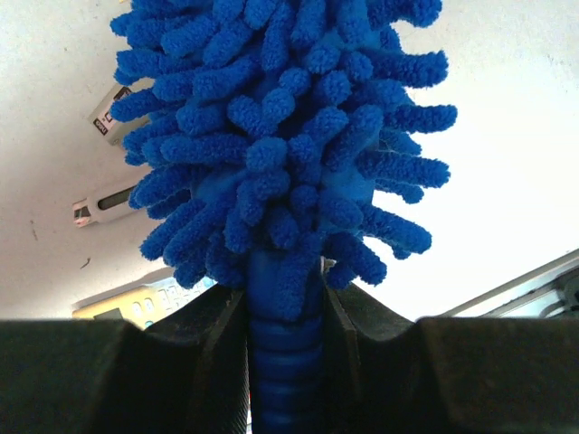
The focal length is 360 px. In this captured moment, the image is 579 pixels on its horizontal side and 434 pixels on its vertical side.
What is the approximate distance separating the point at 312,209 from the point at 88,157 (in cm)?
26.7

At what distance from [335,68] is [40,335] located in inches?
3.53

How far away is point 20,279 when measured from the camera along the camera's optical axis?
301 millimetres

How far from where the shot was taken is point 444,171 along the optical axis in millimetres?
95

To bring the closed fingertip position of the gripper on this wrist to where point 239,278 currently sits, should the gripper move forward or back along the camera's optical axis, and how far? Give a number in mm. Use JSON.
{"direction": "back", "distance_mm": 42}

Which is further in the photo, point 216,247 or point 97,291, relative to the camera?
point 97,291

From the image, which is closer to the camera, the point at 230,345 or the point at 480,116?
the point at 230,345

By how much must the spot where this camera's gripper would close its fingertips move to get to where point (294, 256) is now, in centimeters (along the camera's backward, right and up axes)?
(4.9, 0.3, 0.7)

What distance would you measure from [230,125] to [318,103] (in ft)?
0.089

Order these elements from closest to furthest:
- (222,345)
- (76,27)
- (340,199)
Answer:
1. (222,345)
2. (340,199)
3. (76,27)

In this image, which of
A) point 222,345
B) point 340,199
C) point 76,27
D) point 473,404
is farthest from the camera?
point 76,27

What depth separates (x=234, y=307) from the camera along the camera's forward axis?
88 millimetres

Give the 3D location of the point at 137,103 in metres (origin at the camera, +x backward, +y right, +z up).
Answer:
(-0.113, -0.049, 0.036)

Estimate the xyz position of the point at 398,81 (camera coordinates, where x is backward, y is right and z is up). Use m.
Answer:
(-0.099, 0.030, 0.038)

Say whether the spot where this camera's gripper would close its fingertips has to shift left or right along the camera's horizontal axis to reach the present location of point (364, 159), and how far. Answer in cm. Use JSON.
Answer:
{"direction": "right", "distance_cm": 2.3}

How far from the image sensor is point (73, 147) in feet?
0.967

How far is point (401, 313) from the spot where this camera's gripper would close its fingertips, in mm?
199

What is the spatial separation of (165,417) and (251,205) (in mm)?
58

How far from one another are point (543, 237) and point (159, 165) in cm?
32.8

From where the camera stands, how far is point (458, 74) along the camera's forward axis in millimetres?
297

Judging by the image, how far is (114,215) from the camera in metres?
0.289

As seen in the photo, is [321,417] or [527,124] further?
[527,124]

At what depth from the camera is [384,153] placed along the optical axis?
101 mm

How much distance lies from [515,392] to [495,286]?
1.066 ft

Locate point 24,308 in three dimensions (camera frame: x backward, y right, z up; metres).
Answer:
(-0.302, -0.228, -0.079)

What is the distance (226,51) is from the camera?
0.101 meters

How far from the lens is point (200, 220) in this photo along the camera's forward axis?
0.105 metres
